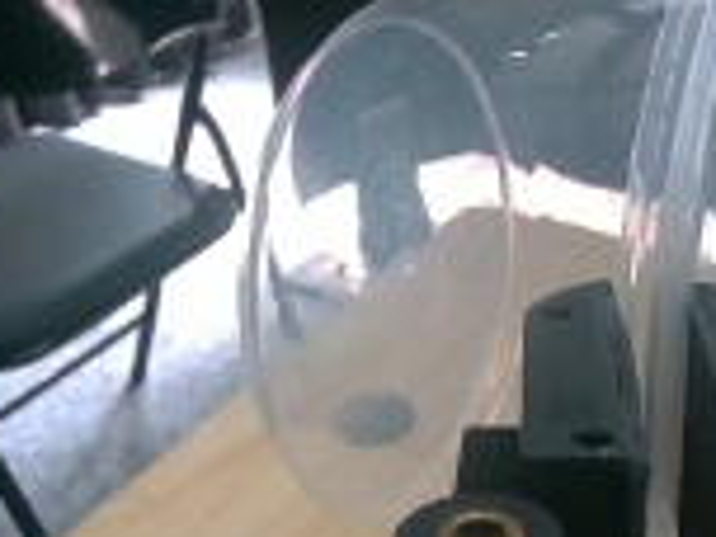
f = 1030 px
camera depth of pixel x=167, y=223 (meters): 1.165
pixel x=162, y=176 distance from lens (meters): 1.268
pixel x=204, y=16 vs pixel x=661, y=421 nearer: pixel x=661, y=421
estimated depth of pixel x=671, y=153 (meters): 0.099
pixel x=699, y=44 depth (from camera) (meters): 0.101
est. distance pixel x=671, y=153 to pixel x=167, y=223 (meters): 1.091
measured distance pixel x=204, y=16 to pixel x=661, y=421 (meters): 1.068
